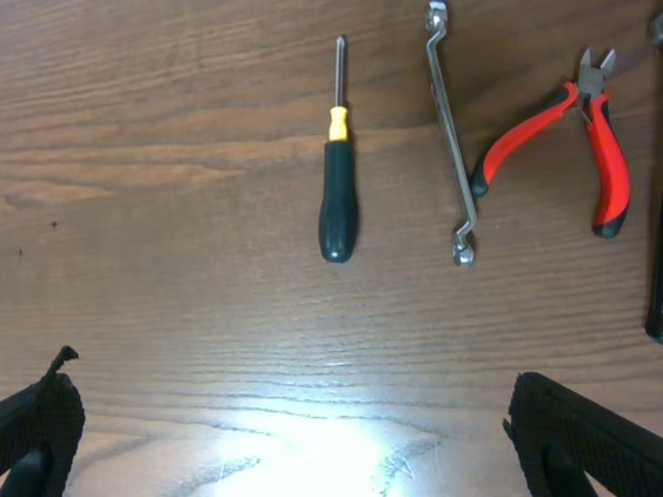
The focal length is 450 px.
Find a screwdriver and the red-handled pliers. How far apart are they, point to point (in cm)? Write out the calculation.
Screwdriver: at (340, 193), depth ≈ 27.8 cm
Red-handled pliers: at (586, 95), depth ≈ 25.2 cm
Difference in the image plane ≈ 14.7 cm
Depth difference = 27.8 - 25.2 = 2.6 cm
Distance = √(difference in the image plane² + depth difference²) = √(14.7² + 2.6²) = 14.9 cm
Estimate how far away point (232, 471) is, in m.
0.298
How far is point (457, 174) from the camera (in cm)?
27.1
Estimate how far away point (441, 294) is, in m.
0.273
